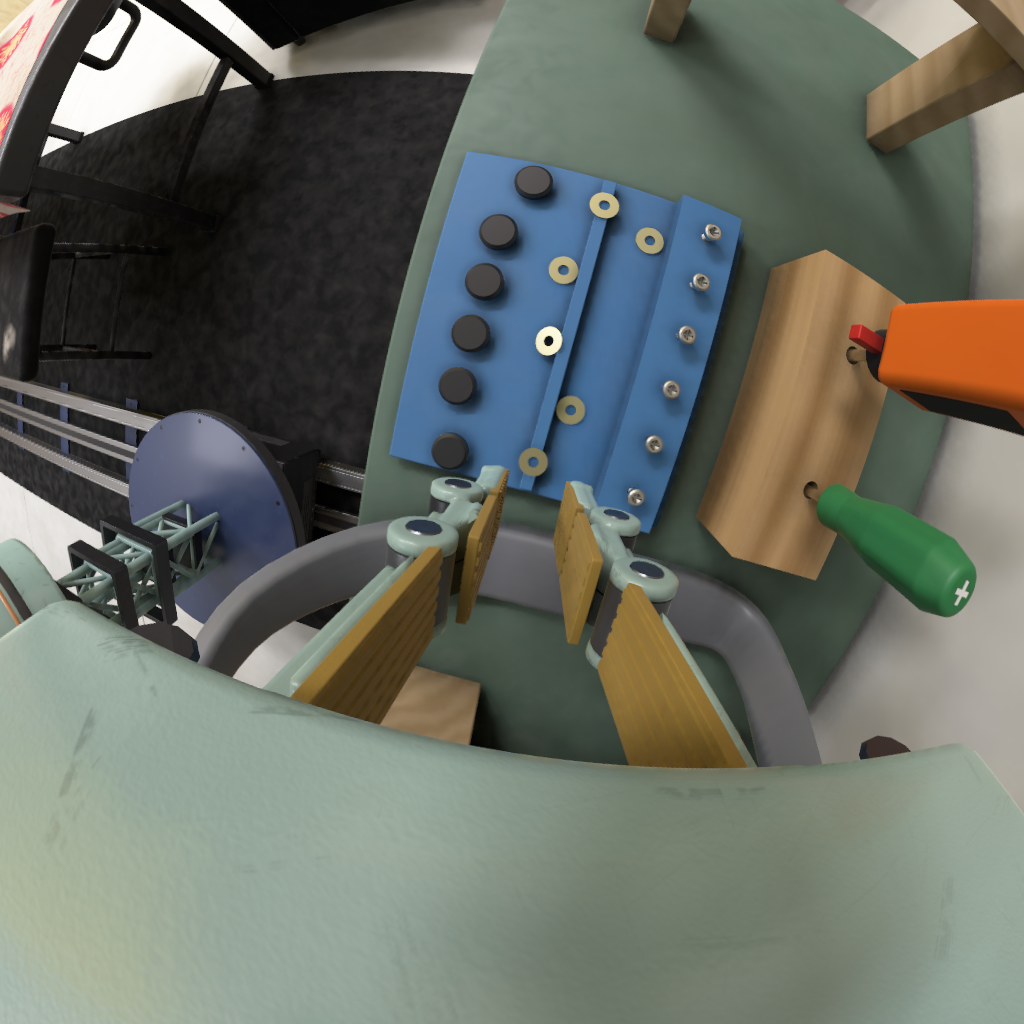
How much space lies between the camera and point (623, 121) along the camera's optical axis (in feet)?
0.70

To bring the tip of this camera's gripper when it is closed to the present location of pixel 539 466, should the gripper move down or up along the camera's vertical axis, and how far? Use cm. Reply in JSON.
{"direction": "up", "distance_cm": 3.3}

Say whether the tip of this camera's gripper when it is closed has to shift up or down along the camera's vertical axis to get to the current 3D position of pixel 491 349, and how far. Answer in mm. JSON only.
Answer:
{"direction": "up", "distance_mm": 105}

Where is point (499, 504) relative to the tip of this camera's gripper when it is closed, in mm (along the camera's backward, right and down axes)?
(13, -14, -7)

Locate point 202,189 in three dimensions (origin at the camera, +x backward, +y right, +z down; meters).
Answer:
(-0.737, -0.808, -0.842)

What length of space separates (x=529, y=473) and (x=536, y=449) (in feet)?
0.05

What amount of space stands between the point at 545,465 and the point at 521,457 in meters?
0.02

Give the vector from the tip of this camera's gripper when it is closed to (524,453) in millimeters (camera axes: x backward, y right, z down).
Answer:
(-75, -1, -40)

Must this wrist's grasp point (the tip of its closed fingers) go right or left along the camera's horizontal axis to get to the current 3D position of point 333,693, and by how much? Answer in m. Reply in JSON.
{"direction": "left", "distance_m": 0.038}

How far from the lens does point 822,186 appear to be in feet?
0.69

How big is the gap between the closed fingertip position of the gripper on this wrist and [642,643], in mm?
104

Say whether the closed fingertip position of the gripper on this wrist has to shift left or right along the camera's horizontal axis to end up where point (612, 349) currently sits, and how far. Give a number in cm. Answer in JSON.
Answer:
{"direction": "right", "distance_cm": 5.4}

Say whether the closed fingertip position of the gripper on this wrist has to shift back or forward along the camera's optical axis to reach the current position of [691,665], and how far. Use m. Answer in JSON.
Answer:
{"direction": "back", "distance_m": 0.115}

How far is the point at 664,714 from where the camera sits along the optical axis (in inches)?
3.25

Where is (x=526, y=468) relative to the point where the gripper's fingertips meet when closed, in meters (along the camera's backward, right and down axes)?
(-0.078, 0.001, -0.031)

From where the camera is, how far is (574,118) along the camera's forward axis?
0.22m

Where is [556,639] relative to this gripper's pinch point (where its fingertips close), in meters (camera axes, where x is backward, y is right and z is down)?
(-0.142, 0.027, 0.098)

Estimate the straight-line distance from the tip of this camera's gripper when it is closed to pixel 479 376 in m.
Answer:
0.12

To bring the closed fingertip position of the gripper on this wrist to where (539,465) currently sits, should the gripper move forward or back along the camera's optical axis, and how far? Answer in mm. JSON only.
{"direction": "forward", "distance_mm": 76}
